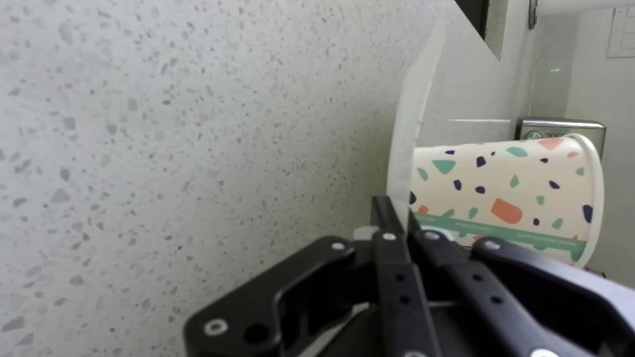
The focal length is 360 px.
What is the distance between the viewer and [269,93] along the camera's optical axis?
0.179m

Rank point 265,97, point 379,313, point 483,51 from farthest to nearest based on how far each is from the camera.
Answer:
point 483,51, point 265,97, point 379,313

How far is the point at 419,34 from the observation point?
33.4 cm

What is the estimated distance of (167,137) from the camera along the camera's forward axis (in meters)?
0.136

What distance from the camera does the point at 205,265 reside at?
0.158m

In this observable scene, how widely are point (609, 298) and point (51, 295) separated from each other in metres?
0.157

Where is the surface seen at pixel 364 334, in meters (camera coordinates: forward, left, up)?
(0.085, -0.010, -0.036)

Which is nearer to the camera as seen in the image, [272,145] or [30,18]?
[30,18]

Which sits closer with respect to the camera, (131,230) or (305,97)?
(131,230)

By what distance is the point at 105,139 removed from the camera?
118 mm

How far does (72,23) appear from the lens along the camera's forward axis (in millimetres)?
106

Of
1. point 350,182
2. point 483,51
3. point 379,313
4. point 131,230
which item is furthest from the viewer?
point 483,51

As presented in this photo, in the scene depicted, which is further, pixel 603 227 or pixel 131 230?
pixel 603 227

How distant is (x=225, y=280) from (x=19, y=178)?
0.092m

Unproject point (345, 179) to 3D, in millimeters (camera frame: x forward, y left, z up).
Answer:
(252, -17, 0)

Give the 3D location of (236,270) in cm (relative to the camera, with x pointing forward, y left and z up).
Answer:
(17.5, 4.0, -4.4)

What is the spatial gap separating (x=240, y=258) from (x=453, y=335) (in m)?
0.115

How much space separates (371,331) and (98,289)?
0.307 ft

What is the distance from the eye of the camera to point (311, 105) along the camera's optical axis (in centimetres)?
20.9

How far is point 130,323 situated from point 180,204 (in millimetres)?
46

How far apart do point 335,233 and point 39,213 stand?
174mm

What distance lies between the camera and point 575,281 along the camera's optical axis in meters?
0.101

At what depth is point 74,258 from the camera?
0.374ft
